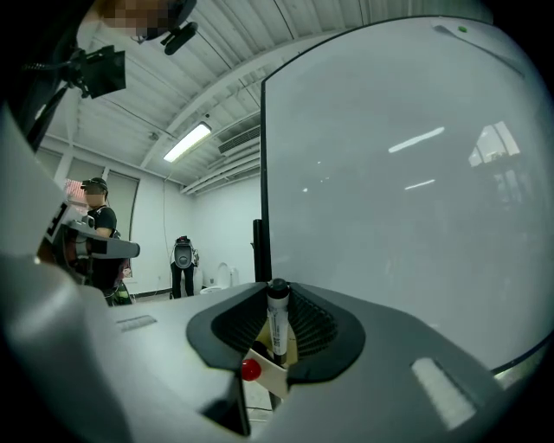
<question>For pixel <195, 189> and pixel <332, 239>, how much farther from the camera is the first (meters)?</question>
<answer>2.72 m.</answer>
<question>Where along the depth axis is pixel <238, 166>, counting from the camera (meters)?</question>
<answer>2.29 m.</answer>
<question>Depth to pixel <344, 190>, please. (in meters)</question>
<answer>0.18 m.</answer>
<question>Which is nearer to the camera, would you say: pixel <264, 237> or pixel <224, 218>?</question>
<answer>Pixel <264, 237>.</answer>
